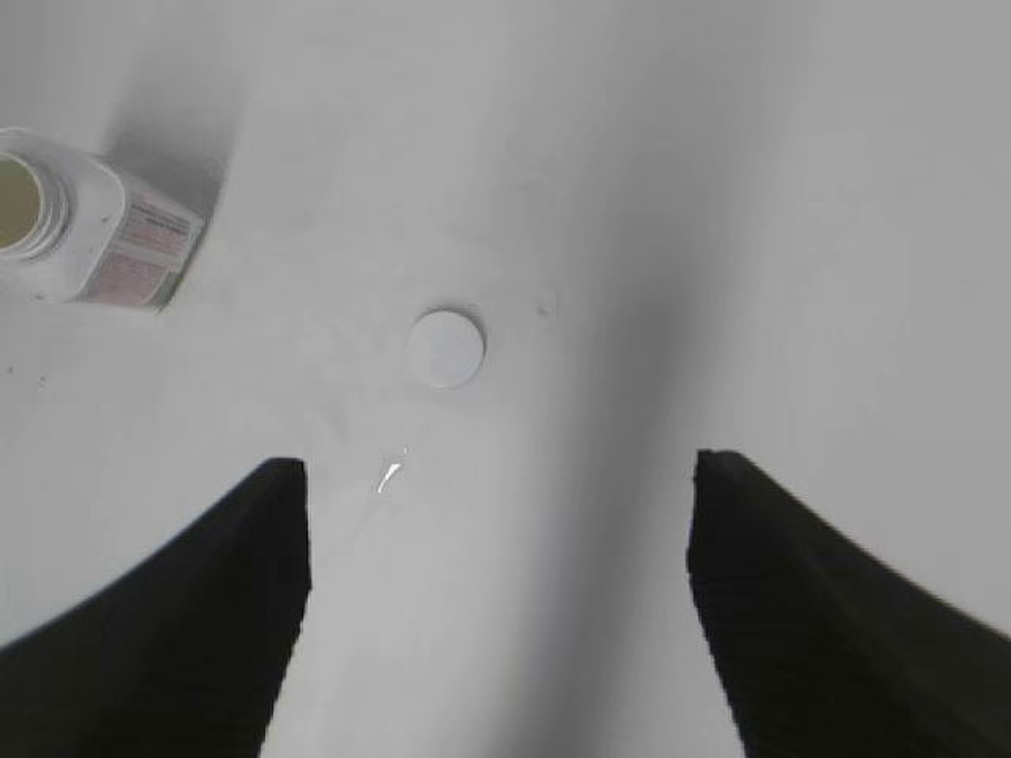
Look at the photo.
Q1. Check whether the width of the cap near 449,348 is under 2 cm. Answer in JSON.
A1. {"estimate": false}

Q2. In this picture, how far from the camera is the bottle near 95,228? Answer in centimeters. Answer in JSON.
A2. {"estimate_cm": 29.4}

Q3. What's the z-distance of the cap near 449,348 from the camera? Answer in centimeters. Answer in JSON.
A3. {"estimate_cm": 39.0}

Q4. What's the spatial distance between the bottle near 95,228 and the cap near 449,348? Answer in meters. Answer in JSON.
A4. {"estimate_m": 0.164}

